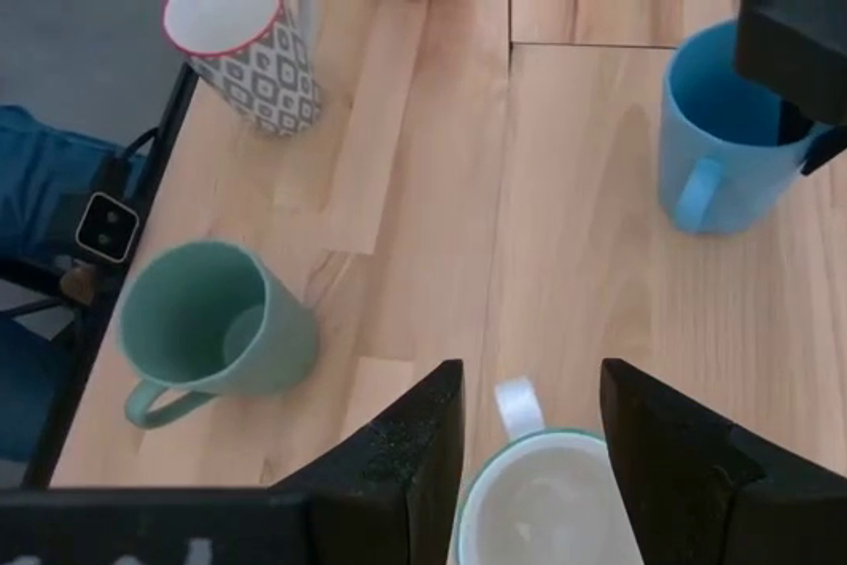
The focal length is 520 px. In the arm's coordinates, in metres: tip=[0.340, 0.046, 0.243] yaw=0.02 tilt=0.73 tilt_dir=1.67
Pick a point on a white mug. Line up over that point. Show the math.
White mug: at (532, 508)
Where the gripper would land: (532, 428)
Error right in the image ≈ -0.001 m
Error up in the image ≈ -0.030 m
Image right, in the arm's axes = (cos(yaw), sin(yaw)) = (cos(0.02), sin(0.02)) = (1.000, 0.020)
Image up, in the arm's axes = (-sin(yaw), cos(yaw)) = (-0.020, 1.000)
Move = error right * image right + error up * image up = -0.001 * (1.000, 0.020) + (-0.030) * (-0.020, 1.000) = (0.000, -0.030) m
Goal = tip + move = (0.340, 0.046) + (0.000, -0.030) = (0.340, 0.016) m
Length of the move = sqrt(0.000^2 + (-0.030)^2) = 0.030 m
Lined up before the move (within 0.02 m)? 0.030 >= 0.02, so no
